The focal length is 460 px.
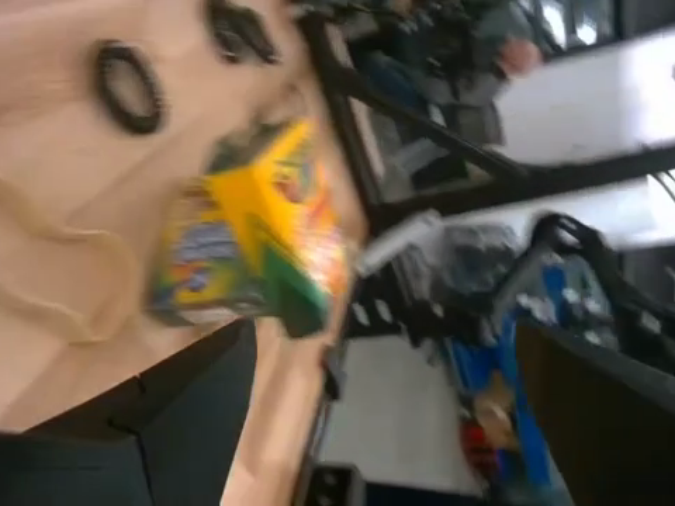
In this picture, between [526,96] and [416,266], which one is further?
[526,96]

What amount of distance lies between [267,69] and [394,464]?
124.52 inches

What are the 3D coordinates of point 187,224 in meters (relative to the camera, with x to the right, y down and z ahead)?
(-0.090, -0.017, 0.276)

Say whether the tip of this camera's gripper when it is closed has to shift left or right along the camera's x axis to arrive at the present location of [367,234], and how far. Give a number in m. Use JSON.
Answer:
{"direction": "right", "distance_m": 0.033}

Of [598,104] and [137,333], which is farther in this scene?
[598,104]

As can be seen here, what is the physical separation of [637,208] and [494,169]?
4.058 m

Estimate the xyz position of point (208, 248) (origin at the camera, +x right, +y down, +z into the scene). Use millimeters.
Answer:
(-72, -3, 258)

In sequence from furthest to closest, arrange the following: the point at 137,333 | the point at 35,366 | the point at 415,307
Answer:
the point at 415,307 > the point at 137,333 > the point at 35,366

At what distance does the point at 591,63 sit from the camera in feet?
11.804

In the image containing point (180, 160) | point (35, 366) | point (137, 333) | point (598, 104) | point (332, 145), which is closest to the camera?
point (35, 366)

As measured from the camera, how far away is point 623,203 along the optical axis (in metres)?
3.906

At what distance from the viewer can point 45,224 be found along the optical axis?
21.5 centimetres

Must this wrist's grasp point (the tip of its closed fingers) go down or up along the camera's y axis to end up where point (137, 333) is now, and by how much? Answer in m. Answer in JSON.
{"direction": "down", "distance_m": 0.025}

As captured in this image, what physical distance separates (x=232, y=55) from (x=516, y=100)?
397.0 centimetres

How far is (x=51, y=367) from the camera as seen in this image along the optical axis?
0.206 meters

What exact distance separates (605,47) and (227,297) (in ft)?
14.063

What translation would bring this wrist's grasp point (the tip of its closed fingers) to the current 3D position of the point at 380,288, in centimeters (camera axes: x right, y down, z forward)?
(6.0, 4.1, 66.8)

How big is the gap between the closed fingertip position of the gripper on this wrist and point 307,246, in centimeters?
12.8

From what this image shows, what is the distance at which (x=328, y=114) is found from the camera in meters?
0.621

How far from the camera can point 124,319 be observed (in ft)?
0.817

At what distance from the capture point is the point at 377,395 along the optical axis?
3072 millimetres

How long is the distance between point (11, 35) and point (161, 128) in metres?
0.095

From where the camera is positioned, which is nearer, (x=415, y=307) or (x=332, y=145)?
(x=332, y=145)

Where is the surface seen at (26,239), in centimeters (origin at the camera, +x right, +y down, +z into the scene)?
(-13.9, -0.6, 20.6)

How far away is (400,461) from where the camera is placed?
128.53 inches

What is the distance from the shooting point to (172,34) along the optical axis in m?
0.329

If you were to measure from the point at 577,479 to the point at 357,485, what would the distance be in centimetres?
32.5
